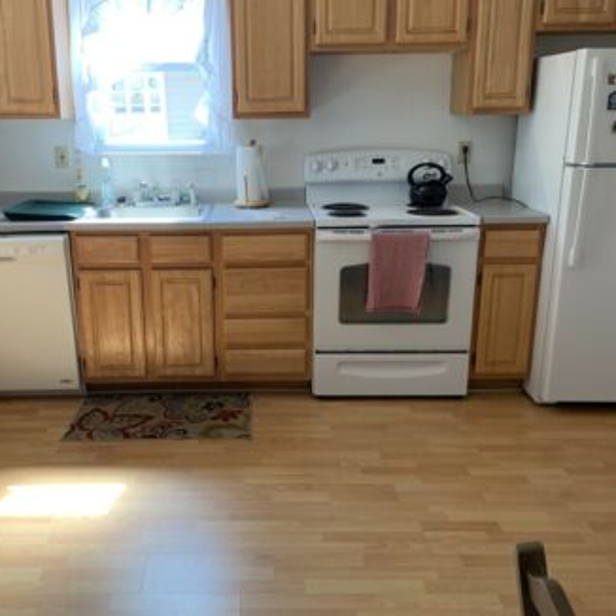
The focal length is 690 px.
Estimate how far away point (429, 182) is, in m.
3.467
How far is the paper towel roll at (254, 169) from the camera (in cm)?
352.5
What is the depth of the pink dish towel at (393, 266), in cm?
316.4
